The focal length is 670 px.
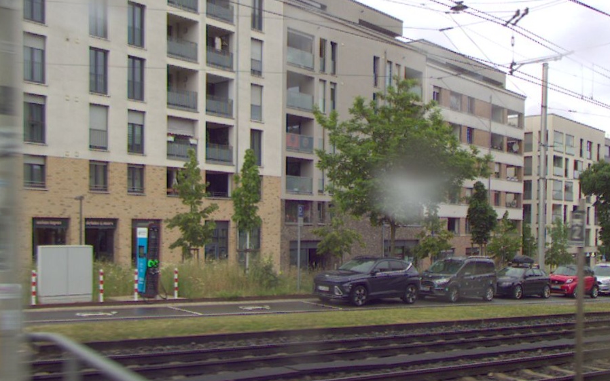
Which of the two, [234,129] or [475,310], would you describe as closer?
[475,310]

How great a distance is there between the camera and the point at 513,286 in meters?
29.4

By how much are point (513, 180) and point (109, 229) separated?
50692mm

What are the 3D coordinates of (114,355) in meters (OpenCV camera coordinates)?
(-2.78, 2.31, 9.55)

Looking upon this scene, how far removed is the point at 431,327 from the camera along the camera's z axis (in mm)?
14547

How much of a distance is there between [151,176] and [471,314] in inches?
1034

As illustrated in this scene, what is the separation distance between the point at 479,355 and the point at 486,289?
17836 mm

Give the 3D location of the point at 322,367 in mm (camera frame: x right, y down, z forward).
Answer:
(223, 2230, 8596)

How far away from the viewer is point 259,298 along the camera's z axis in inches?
865

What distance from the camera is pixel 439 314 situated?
604 inches

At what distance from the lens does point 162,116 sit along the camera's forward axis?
3919 cm

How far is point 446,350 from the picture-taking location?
33.5ft

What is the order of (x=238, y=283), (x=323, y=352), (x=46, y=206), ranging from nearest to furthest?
(x=323, y=352) < (x=238, y=283) < (x=46, y=206)

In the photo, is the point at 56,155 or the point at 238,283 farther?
the point at 56,155

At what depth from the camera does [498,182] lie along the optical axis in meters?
72.7

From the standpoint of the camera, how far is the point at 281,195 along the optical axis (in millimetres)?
46629

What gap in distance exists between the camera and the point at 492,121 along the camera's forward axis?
71.6 meters

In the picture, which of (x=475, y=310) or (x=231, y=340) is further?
(x=475, y=310)

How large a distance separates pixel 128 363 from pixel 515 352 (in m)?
6.20

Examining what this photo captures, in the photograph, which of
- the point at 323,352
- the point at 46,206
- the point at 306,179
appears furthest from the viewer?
the point at 306,179

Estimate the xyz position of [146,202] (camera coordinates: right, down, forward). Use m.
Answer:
(-9.09, 0.69, 38.14)

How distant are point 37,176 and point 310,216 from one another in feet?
68.7

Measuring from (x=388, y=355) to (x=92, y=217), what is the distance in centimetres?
2910
